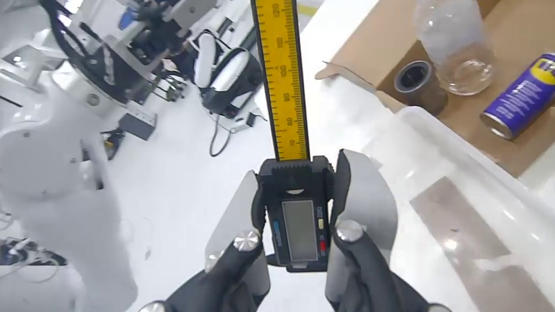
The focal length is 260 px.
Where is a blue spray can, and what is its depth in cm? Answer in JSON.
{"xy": [529, 91], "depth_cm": 27.1}
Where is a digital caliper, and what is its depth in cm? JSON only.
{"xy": [270, 37], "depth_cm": 9.9}
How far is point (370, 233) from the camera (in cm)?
9.3
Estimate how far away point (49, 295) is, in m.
0.373
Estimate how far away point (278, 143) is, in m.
0.120
